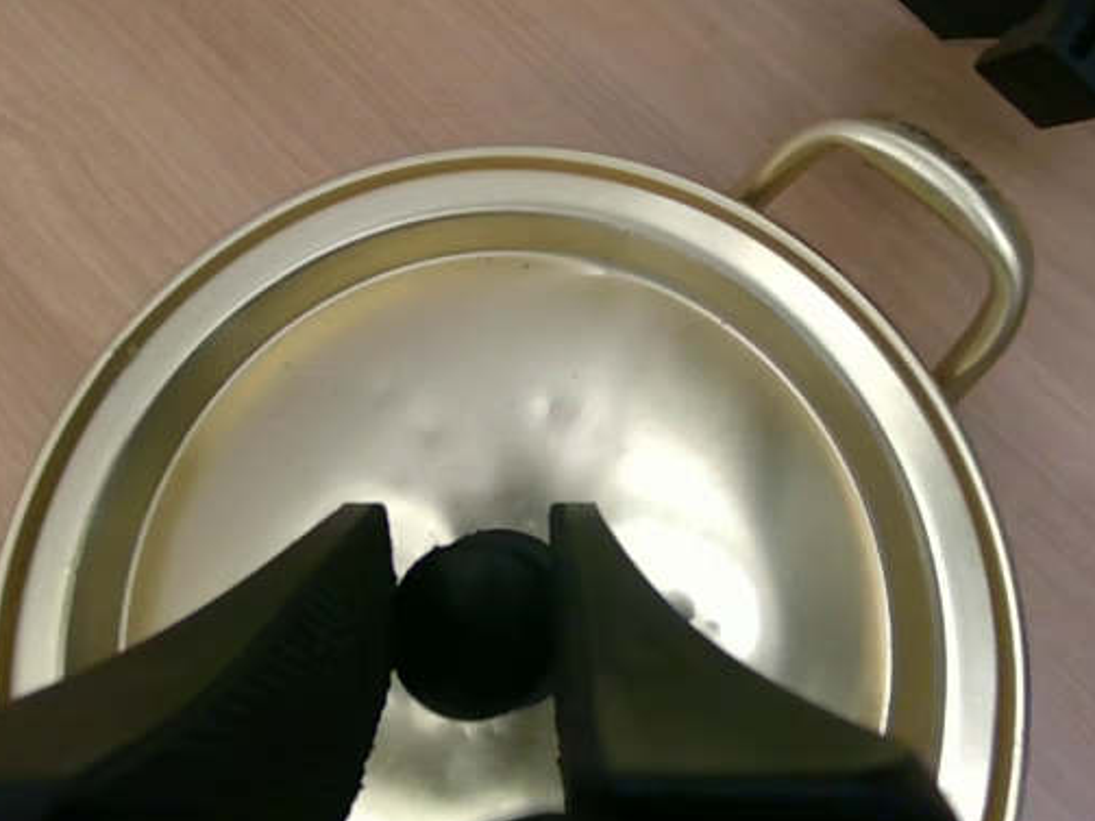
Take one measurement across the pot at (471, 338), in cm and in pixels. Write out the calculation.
Actual span ≈ 15.6 cm
Opposite edges: (96, 366), (987, 492)
Span in the image = √((987 − 96)² + (492 − 366)²) = 900 px
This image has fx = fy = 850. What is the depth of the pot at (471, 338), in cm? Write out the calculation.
Depth = focal length × actual span ÷ span in the image = 850 × 15.6 ÷ 900 = 14.7 cm
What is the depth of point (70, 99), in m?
0.255
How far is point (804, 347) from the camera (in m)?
0.149
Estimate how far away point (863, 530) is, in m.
0.148
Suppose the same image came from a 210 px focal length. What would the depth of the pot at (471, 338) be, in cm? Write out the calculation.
Depth = focal length × actual span ÷ span in the image = 210 × 15.6 ÷ 900 = 3.6 cm
